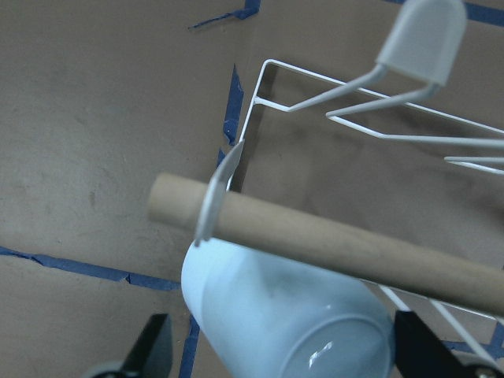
- Tell me the horizontal and vertical moves to align the end effector with the wooden dowel near (268, 227).
Options: left by 8 mm and up by 55 mm | left by 8 mm and down by 55 mm
- left by 8 mm and up by 55 mm
